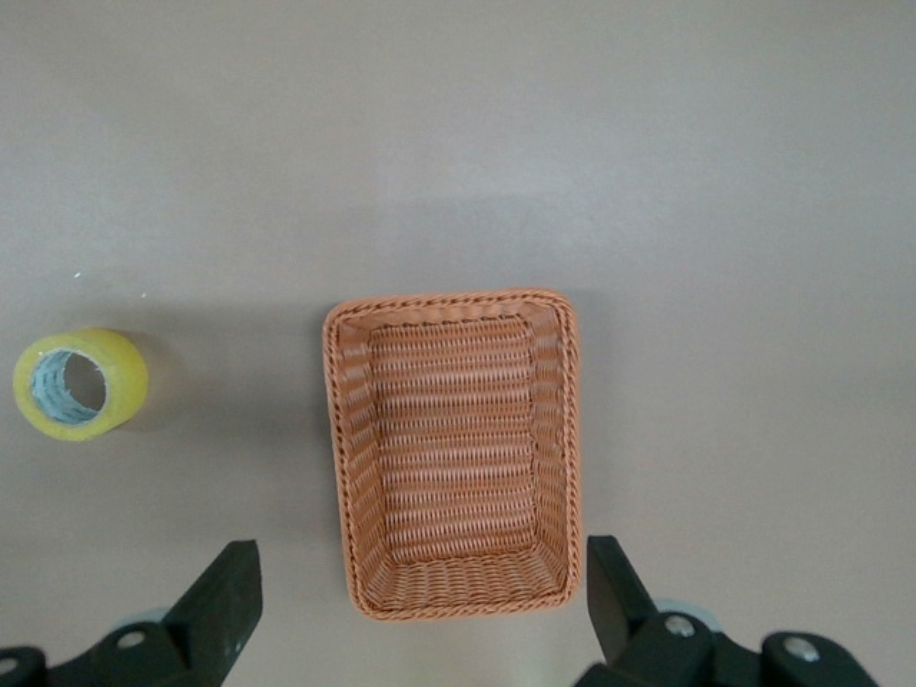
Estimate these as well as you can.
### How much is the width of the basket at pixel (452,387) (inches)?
The basket at pixel (452,387) is approximately 9.6 in in width.

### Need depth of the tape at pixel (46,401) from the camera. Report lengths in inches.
Along the camera's viewing axis, the tape at pixel (46,401) is 22.0 in out.

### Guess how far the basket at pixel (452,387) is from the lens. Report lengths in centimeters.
The camera is separated from the basket at pixel (452,387) by 59.7 cm.

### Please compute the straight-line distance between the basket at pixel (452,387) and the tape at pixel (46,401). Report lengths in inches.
The vector from the basket at pixel (452,387) to the tape at pixel (46,401) has a length of 16.4 in.

